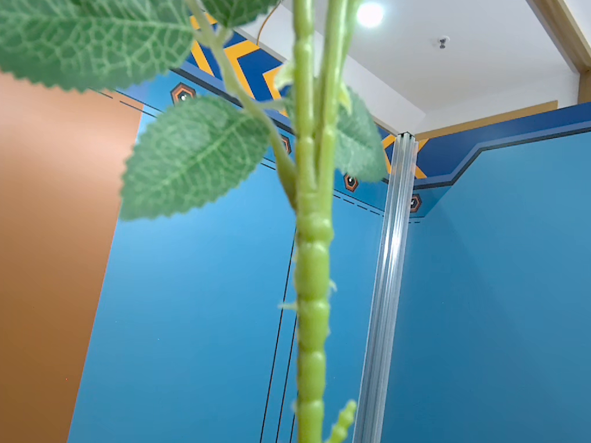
> How far is pixel (540, 115) from where the picture was taken?
I'd say 741 millimetres.
> How far is pixel (429, 162) from where the picture was taken?
I'd say 914 millimetres.
> How far is pixel (133, 337) from where the picture was taken?
I'd say 578 millimetres.
> How far is pixel (461, 213) from where the picture was taken?
I'd say 818 millimetres.
> How far is pixel (36, 126) from where the picture was taken?
I'd say 517 millimetres.
